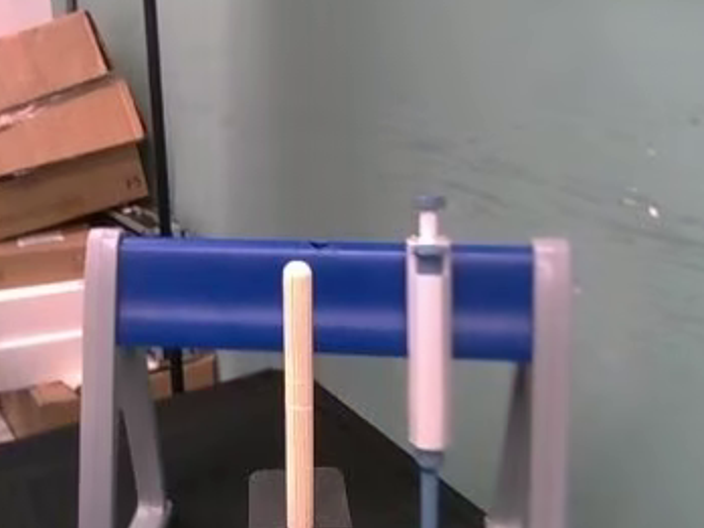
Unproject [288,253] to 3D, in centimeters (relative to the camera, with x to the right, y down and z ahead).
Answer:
(-4.0, -0.7, 49.6)

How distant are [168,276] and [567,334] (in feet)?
0.80

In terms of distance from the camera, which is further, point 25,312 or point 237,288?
point 25,312

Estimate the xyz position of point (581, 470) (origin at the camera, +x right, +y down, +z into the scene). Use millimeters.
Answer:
(262, 237, 981)

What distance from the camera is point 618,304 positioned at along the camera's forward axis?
2.887 feet

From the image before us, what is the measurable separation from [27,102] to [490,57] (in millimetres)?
1131

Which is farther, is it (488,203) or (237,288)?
(488,203)

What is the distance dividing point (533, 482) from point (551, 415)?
42mm

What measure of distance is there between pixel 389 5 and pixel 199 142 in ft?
2.32

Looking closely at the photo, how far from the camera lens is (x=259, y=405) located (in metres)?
0.84

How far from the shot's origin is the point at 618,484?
37.03 inches

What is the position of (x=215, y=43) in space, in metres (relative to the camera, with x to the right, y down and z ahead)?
(-0.266, -0.431, 1.513)

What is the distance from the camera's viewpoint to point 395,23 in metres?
1.06

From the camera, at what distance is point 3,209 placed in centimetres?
168.2

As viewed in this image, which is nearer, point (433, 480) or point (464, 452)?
point (433, 480)

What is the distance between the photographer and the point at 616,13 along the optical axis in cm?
79.8

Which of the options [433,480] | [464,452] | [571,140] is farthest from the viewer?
[464,452]

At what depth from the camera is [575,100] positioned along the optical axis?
0.86m

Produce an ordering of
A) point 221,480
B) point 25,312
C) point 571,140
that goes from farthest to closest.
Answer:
point 25,312 → point 571,140 → point 221,480

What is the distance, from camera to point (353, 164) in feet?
3.99

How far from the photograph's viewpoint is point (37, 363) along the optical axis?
5.486 feet

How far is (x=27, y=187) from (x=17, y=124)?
147mm

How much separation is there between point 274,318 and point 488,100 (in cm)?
55.7
